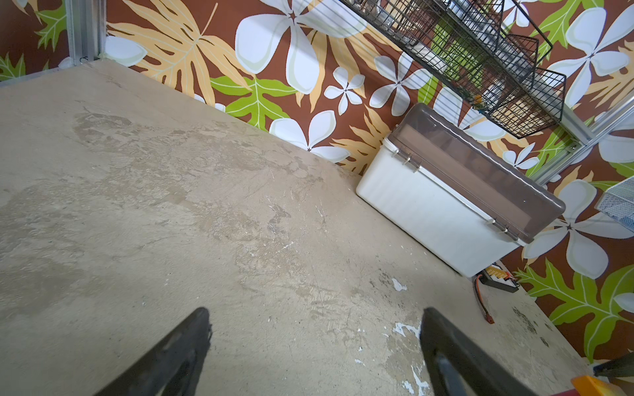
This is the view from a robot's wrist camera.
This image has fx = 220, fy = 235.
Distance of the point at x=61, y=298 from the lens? roughly 16.3 cm
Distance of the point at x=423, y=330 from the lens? roughly 9.4 cm
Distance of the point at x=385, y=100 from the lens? roughly 55.5 cm
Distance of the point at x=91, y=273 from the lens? roughly 18.1 cm
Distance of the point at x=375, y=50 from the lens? roughly 49.1 cm
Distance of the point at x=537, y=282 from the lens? roughly 67.8 cm
